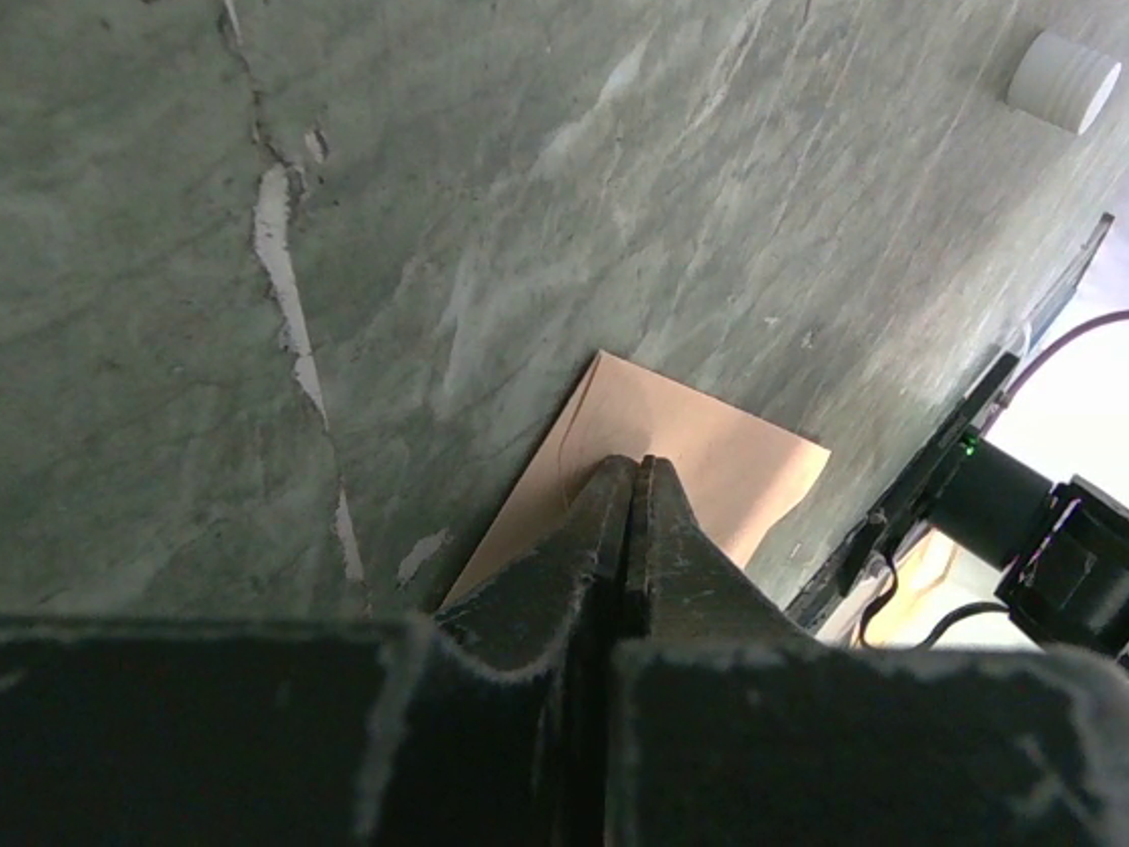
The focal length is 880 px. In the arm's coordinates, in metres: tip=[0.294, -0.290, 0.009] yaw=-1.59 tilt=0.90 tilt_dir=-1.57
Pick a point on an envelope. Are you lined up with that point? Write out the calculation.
Envelope: at (634, 413)
Spot straight below the gripper: (620, 458)
Gap right in the image ≈ 0.004 m
Gap up in the image ≈ 0.011 m
Image right, in the arm's axes = (cos(yaw), sin(yaw)) = (cos(-1.59), sin(-1.59)) = (-0.019, -1.000)
Image up, in the arm's axes = (-sin(yaw), cos(yaw)) = (1.000, -0.019)
Move = gap right * image right + gap up * image up = 0.004 * (-0.019, -1.000) + 0.011 * (1.000, -0.019) = (0.011, -0.004) m
Target = tip + move = (0.294, -0.290) + (0.011, -0.004) = (0.305, -0.294) m
Length of the move = sqrt(0.011^2 + (-0.004)^2) = 0.012 m
Lined up (within 0.02 m)? 0.012 < 0.02, so yes
